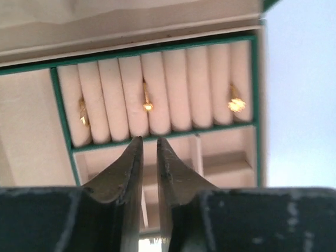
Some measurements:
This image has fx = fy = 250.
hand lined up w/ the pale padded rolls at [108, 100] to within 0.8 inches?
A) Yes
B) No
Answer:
B
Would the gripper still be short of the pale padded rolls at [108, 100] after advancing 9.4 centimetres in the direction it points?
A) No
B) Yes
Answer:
A
